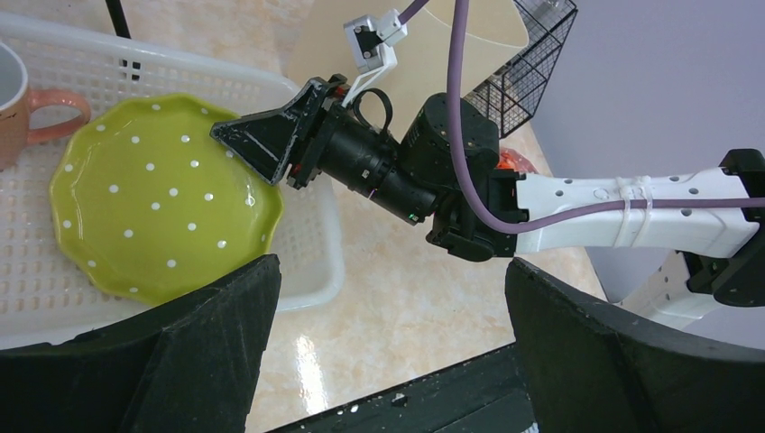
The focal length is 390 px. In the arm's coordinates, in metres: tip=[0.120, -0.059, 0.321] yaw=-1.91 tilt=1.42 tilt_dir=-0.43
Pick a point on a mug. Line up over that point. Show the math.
Mug: at (23, 99)
Spot straight below the gripper: (217, 370)
Offset right in the image ≈ -0.198 m
Offset up in the image ≈ 0.164 m
Image right, in the arm's axes = (cos(yaw), sin(yaw)) = (cos(-1.91), sin(-1.91)) = (-0.333, -0.943)
Image up, in the arm's axes = (-sin(yaw), cos(yaw)) = (0.943, -0.333)
Move = offset right · image right + offset up · image up = -0.198 · (-0.333, -0.943) + 0.164 · (0.943, -0.333) = (0.221, 0.132) m
New position = tip + move = (0.120, -0.059) + (0.221, 0.132) = (0.341, 0.073) m
Length of the move = √(0.221² + 0.132²) = 0.257 m
Lined up before moving (within 0.02 m)? 0.257 ≥ 0.02, so no
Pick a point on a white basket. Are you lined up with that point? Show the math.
White basket: at (80, 60)
Spot straight below the gripper: (217, 370)
Offset right in the image ≈ -0.183 m
Offset up in the image ≈ 0.227 m
Image right, in the arm's axes = (cos(yaw), sin(yaw)) = (cos(-1.91), sin(-1.91)) = (-0.333, -0.943)
Image up, in the arm's axes = (-sin(yaw), cos(yaw)) = (0.943, -0.333)
Move = offset right · image right + offset up · image up = -0.183 · (-0.333, -0.943) + 0.227 · (0.943, -0.333) = (0.275, 0.097) m
New position = tip + move = (0.120, -0.059) + (0.275, 0.097) = (0.395, 0.038) m
Length of the move = √(0.275² + 0.097²) = 0.292 m
Lined up (within 0.02 m)? 0.292 ≥ 0.02, so no
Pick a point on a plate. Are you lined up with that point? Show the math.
Plate: at (168, 212)
Spot straight below the gripper: (217, 370)
Offset right in the image ≈ -0.082 m
Offset up in the image ≈ 0.128 m
Image right, in the arm's axes = (cos(yaw), sin(yaw)) = (cos(-1.91), sin(-1.91)) = (-0.333, -0.943)
Image up, in the arm's axes = (-sin(yaw), cos(yaw)) = (0.943, -0.333)
Move = offset right · image right + offset up · image up = -0.082 · (-0.333, -0.943) + 0.128 · (0.943, -0.333) = (0.148, 0.035) m
New position = tip + move = (0.120, -0.059) + (0.148, 0.035) = (0.268, -0.024) m
Length of the move = √(0.148² + 0.035²) = 0.152 m
Lined up (within 0.02 m)? 0.152 ≥ 0.02, so no
